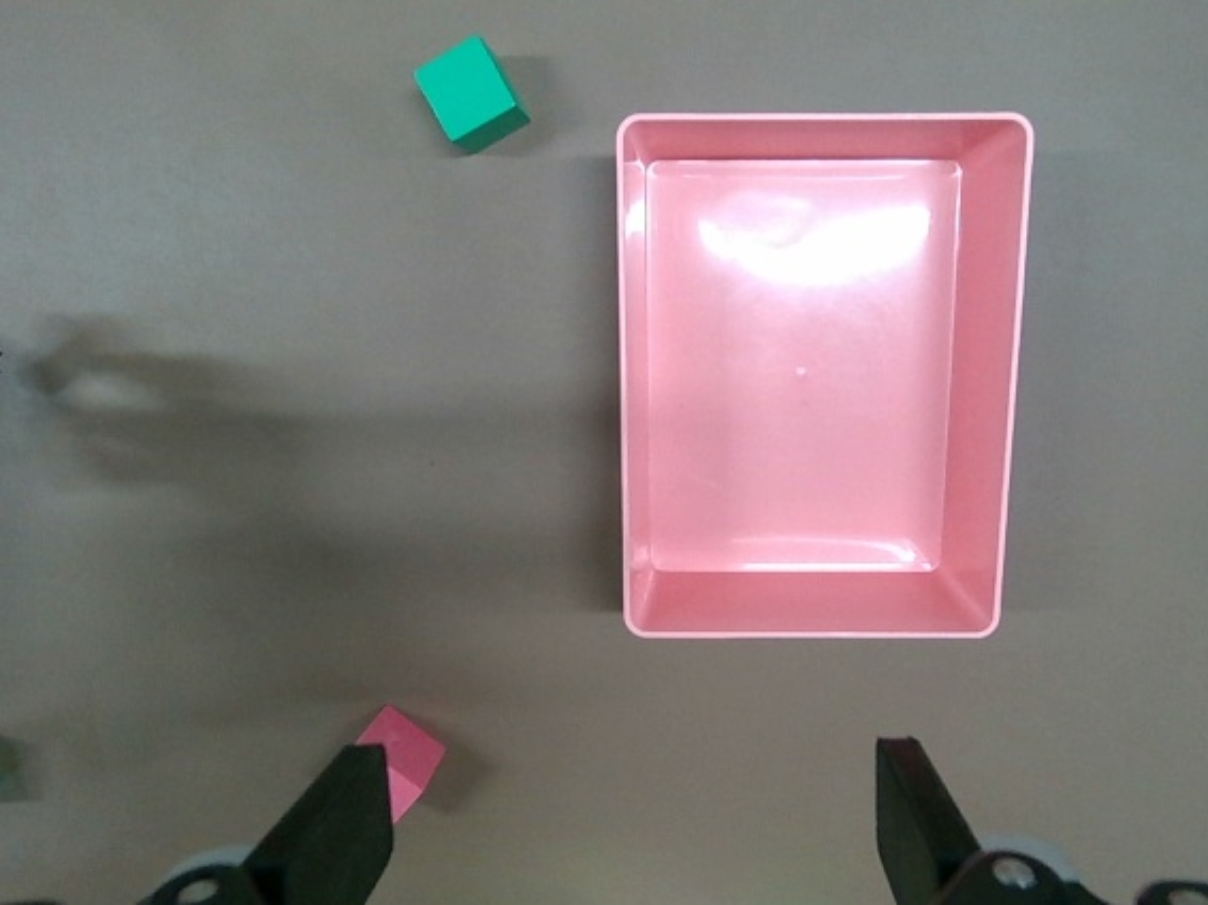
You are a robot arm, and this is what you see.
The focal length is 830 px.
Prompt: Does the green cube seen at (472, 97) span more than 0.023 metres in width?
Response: yes

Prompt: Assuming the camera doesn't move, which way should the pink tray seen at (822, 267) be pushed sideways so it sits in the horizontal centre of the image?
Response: left

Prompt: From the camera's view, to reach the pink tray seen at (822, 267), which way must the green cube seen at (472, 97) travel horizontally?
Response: right

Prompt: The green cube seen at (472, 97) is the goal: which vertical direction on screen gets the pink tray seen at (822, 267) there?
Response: up

